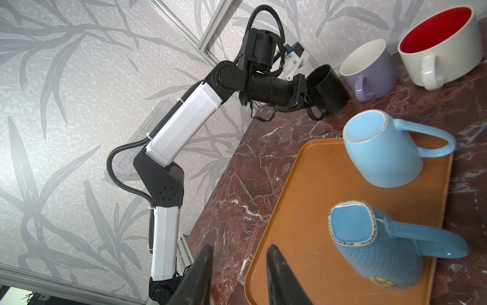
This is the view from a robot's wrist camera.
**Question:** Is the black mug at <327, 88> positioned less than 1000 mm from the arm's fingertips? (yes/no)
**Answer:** yes

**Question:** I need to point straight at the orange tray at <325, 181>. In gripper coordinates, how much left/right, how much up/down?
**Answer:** right 196 mm and down 131 mm

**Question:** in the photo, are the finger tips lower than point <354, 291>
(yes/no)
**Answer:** no

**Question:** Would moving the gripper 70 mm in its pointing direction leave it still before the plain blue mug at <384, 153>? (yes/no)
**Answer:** yes

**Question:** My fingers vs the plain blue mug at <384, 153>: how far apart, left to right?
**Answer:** right 208 mm

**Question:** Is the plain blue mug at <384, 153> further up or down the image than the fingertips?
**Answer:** up

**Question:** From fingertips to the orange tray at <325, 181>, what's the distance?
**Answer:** around 339 mm

